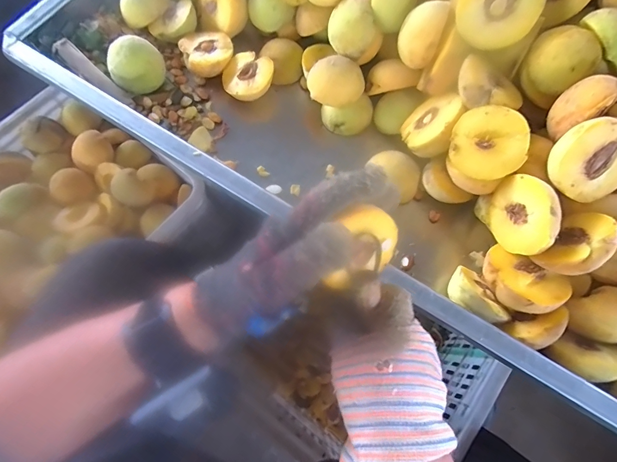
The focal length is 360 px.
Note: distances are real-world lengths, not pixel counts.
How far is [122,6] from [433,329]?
753 mm

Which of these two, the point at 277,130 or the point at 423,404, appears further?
the point at 277,130

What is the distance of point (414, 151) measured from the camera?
0.39 metres

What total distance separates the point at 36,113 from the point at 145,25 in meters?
0.33

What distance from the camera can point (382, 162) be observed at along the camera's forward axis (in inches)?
16.08

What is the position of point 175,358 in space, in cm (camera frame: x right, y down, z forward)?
(-9.4, 9.0, 25.1)

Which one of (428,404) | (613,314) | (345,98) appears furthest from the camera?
(345,98)

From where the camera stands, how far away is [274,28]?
0.46 m

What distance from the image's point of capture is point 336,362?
0.26m

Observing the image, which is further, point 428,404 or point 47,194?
point 47,194

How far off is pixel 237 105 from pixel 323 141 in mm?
126

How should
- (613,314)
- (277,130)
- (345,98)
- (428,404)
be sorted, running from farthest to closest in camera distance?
(277,130) > (345,98) > (613,314) > (428,404)

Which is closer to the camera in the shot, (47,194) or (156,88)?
(156,88)

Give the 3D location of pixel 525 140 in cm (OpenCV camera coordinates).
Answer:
(19.5, -8.1, 32.0)

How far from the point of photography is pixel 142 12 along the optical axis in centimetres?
46.1

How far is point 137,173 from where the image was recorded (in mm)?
589

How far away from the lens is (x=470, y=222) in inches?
16.78

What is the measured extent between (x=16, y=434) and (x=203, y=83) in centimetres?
41.0

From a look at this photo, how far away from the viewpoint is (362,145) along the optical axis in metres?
0.45

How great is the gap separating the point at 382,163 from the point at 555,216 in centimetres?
17.6

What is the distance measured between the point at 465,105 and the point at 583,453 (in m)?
0.74

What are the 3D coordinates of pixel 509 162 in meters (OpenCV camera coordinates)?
(0.185, -0.063, 0.329)

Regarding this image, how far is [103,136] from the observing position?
0.61 m
